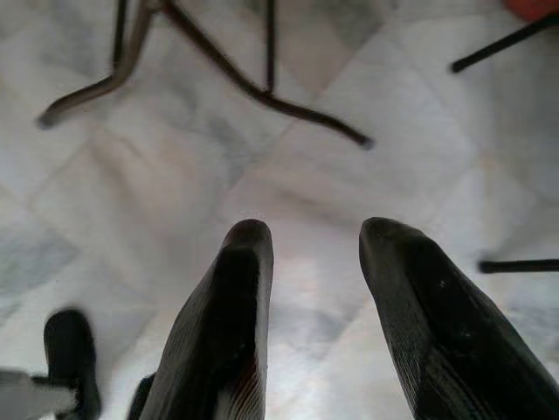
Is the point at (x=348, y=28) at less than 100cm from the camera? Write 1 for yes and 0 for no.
1
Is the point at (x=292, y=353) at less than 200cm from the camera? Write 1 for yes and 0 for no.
1
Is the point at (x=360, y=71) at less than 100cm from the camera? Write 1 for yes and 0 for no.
1
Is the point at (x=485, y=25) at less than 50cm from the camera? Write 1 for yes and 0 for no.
0
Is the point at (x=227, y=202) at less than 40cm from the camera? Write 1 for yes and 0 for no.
0
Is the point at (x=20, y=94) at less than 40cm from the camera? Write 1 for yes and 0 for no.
0
